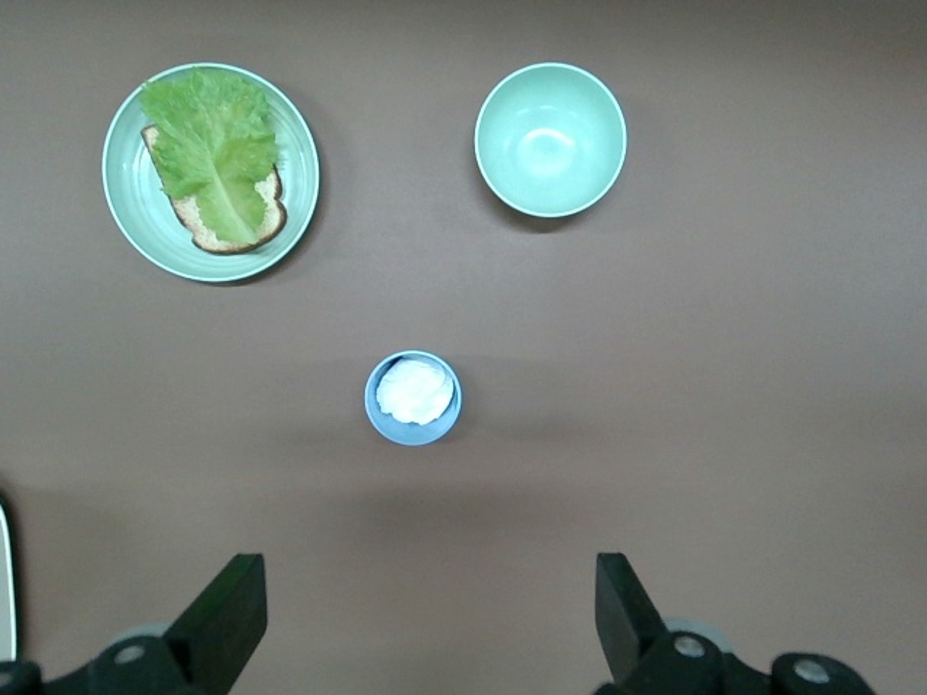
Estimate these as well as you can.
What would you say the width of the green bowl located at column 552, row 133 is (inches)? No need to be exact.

5 inches.

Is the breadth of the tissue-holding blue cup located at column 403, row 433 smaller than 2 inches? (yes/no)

No.

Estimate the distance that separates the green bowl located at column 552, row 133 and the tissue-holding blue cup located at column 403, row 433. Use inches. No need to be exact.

13 inches.

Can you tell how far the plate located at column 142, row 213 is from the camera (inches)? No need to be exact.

21 inches.

